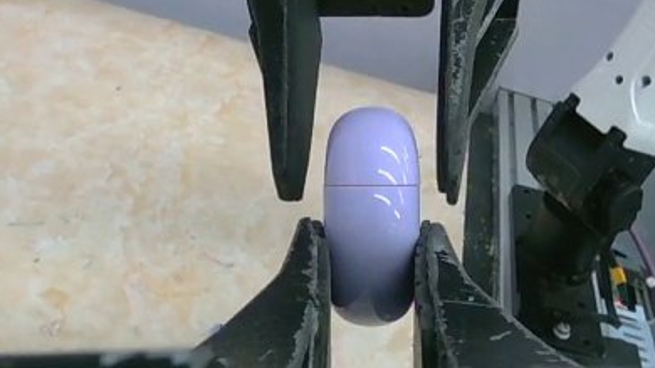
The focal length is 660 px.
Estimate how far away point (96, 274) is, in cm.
45.8
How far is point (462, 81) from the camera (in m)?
0.16
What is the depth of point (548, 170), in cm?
50.1
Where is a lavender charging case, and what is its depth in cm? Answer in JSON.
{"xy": [373, 160], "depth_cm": 13.3}
